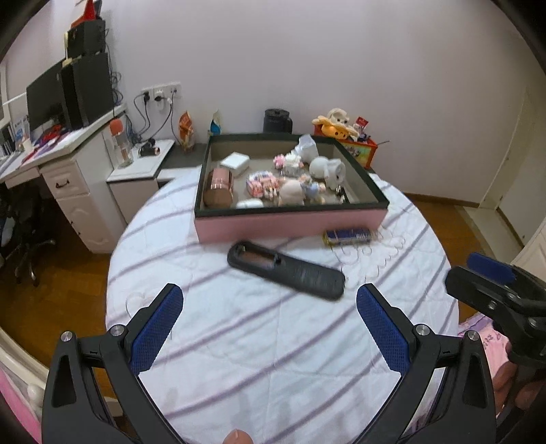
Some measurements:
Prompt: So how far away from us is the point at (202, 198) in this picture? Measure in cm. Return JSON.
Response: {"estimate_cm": 29.5}

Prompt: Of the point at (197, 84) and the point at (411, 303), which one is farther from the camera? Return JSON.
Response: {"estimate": "point at (197, 84)"}

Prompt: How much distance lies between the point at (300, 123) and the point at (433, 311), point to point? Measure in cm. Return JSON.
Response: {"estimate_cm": 117.0}

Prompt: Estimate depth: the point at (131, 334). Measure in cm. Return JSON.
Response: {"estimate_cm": 6.2}

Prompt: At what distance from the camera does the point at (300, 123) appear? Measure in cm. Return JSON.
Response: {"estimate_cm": 113.2}

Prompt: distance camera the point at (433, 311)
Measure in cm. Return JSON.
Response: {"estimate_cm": 21.3}

